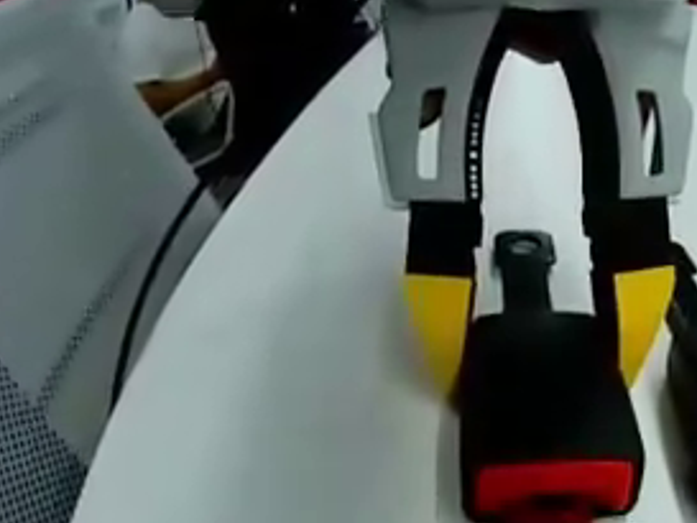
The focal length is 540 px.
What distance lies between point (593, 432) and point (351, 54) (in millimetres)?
1062

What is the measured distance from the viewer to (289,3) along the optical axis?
1.010 metres

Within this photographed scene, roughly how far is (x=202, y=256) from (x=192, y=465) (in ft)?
0.494

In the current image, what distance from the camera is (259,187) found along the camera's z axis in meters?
0.380

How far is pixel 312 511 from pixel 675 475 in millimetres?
117

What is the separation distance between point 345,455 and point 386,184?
0.089m

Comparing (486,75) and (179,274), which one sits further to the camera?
(179,274)

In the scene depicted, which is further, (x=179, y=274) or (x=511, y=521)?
(x=179, y=274)

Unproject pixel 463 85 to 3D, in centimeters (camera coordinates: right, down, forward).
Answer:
(3.0, -5.2, 15.1)

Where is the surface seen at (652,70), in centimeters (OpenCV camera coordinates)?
(8.8, -6.5, 14.4)

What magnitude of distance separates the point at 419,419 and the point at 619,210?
97 mm

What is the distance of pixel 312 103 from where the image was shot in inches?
21.33

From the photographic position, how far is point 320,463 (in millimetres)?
175

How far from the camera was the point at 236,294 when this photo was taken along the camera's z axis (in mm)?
272

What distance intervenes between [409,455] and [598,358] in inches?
2.73

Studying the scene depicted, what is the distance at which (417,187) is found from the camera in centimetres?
16.0

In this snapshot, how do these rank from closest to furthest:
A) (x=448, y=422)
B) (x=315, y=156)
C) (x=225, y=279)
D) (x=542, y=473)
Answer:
(x=542, y=473), (x=448, y=422), (x=225, y=279), (x=315, y=156)

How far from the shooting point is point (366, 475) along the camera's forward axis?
0.547ft

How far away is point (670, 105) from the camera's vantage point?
145mm

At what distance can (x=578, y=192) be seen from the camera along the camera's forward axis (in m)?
0.299

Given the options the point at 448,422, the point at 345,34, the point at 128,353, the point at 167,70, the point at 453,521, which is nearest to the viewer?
the point at 453,521

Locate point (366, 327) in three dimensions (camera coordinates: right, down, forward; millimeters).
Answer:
(8, 28, 229)

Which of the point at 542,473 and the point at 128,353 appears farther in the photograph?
the point at 128,353
